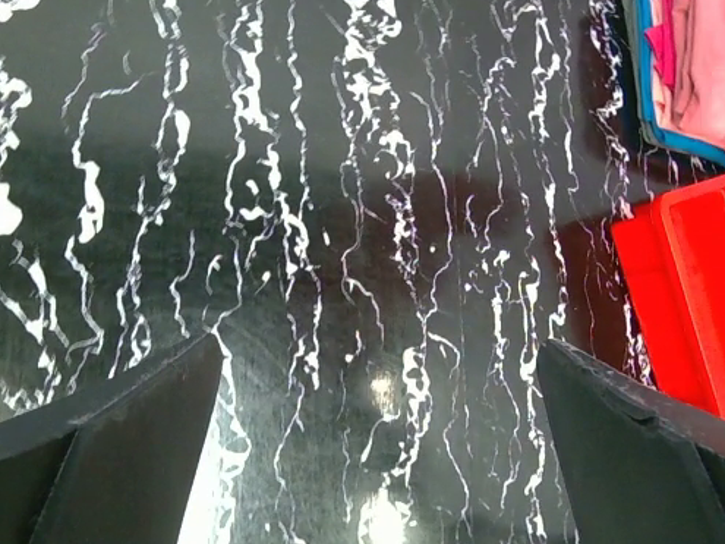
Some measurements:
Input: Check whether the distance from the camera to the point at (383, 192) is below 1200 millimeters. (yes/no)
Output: Yes.
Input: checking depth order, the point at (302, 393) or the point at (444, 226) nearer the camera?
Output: The point at (302, 393).
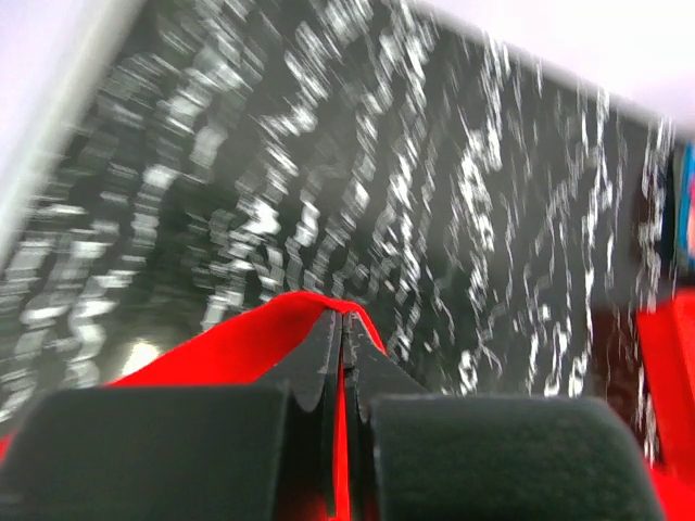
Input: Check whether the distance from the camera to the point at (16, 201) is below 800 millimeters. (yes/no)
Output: Yes.
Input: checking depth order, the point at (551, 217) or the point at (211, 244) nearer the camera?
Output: The point at (211, 244).
